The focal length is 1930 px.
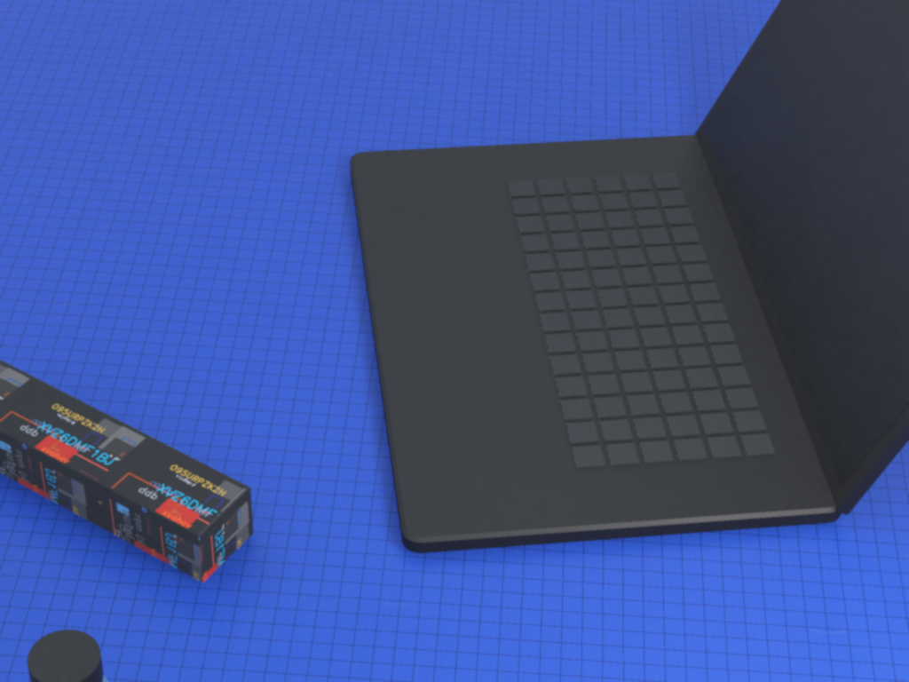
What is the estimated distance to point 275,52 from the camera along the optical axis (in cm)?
137.8

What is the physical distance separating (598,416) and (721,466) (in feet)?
0.245

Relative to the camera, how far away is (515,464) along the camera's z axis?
1.051m

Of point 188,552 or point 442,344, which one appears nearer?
point 188,552

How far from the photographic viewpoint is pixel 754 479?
3.437 feet

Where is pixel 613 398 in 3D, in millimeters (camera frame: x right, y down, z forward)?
(90, 32, 1092)

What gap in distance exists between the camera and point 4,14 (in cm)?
140.7

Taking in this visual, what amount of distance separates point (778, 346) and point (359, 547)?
284 mm

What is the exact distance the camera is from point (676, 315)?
1.148m

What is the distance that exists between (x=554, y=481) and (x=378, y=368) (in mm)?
136

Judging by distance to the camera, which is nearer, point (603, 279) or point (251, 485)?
point (251, 485)

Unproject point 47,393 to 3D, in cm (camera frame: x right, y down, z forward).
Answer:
(-22.1, 2.9, 104.9)

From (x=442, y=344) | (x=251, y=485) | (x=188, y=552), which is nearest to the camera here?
(x=188, y=552)

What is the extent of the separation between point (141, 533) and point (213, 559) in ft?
0.134

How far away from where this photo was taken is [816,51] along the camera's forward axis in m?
1.175

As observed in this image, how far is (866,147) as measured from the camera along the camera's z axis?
109.6 cm

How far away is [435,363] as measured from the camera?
1.112 metres

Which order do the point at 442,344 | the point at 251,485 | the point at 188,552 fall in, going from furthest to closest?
the point at 442,344
the point at 251,485
the point at 188,552

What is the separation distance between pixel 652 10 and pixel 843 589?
573 mm

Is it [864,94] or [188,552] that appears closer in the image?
[188,552]

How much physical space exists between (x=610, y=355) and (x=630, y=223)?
127mm

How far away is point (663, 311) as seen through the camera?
1.153m

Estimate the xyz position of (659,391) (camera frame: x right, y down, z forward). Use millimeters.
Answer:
(117, 29, 1099)
